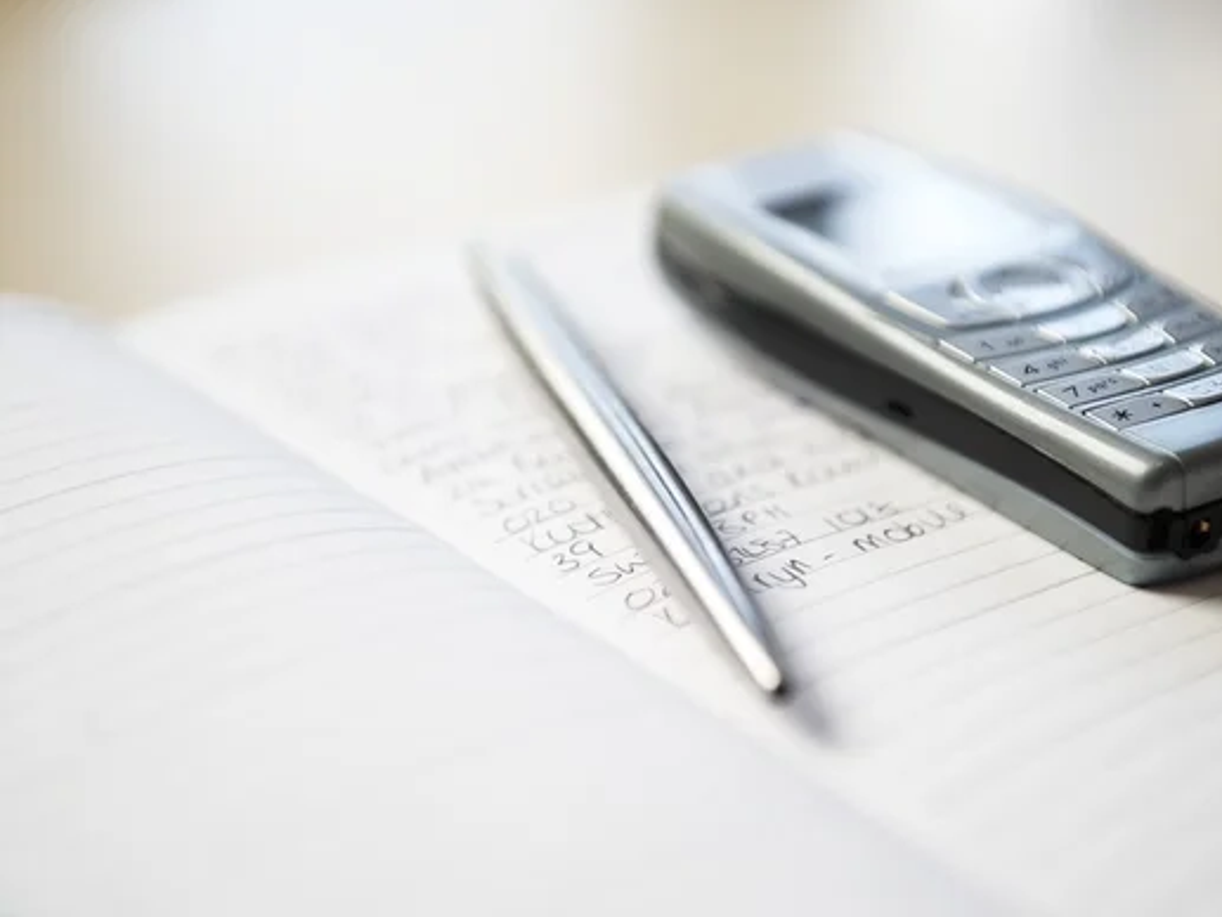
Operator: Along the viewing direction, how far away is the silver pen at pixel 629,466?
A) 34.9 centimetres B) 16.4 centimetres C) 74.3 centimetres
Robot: A
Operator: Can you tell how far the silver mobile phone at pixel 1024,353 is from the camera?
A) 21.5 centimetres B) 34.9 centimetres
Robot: B
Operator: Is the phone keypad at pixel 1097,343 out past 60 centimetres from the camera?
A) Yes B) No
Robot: B
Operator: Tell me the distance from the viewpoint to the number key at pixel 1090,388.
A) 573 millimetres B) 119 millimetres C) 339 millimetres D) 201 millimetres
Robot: C
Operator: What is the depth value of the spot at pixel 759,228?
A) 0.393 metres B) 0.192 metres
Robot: A
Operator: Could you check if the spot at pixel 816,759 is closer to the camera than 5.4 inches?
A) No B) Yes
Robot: A
